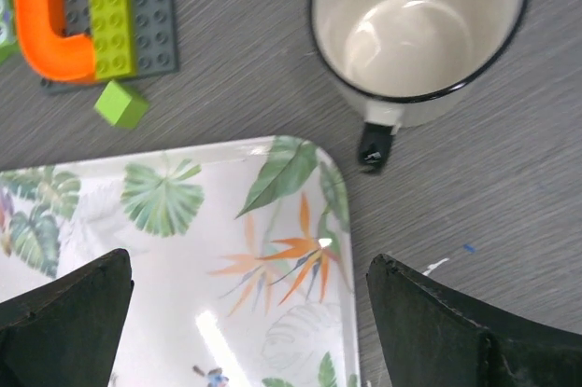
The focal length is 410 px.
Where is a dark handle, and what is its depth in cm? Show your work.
Location: (378, 133)
Edge pixels: (360, 145), (390, 152)
Size in pixels = sqrt((390 - 360)^2 + (152 - 145)^2) = 31 px
Real size: about 1.5 cm
Depth = focal length * real size / size in pixels = 410 * 1.5 / 31 = 19.8 cm
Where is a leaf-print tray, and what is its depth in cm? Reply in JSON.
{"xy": [224, 214], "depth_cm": 29.8}
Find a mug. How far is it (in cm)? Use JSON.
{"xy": [408, 40], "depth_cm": 25.6}
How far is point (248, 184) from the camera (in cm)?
29.1
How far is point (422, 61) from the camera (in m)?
0.254
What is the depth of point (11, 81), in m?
0.361
